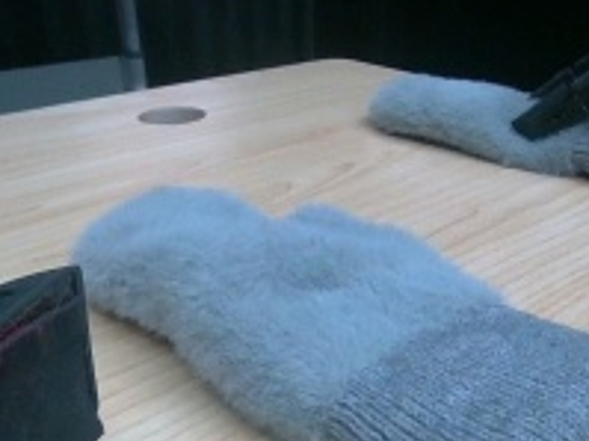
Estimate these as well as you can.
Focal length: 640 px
Distance of the surface at x=540, y=406 relative to the surface at x=69, y=78? roughly 1.393 m
What's farther from the viewpoint: the surface at x=202, y=134 or the surface at x=152, y=392? the surface at x=202, y=134
Please identify which of the surface at x=69, y=78 and the surface at x=522, y=409 is nearest the camera. the surface at x=522, y=409
Please identify which of the surface at x=478, y=380 and the surface at x=223, y=155 is nearest the camera. the surface at x=478, y=380
How far off is the surface at x=540, y=406 from whoever took this picture? roughly 0.145 m
